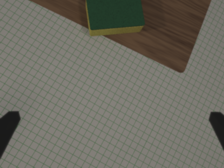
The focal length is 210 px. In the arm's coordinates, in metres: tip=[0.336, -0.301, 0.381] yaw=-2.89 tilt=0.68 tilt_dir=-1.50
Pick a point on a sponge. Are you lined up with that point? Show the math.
Sponge: at (114, 13)
Where the gripper would land if it went straight down: (91, 113)
Gap right in the image ≈ 0.039 m
Gap up in the image ≈ 0.187 m
Image right, in the arm's axes = (cos(yaw), sin(yaw)) = (cos(-2.89), sin(-2.89)) = (-0.969, -0.249)
Image up, in the arm's axes = (-sin(yaw), cos(yaw)) = (0.249, -0.969)
Move = gap right × image right + gap up × image up = 0.039 × (-0.969, -0.249) + 0.187 × (0.249, -0.969) = (0.009, -0.191) m
Target = tip + move = (0.336, -0.301) + (0.009, -0.191) = (0.345, -0.492) m
Distance to move = √(0.009² + (-0.191)²) = 0.191 m
Lined up (within 0.02 m)? 0.191 ≥ 0.02, so no
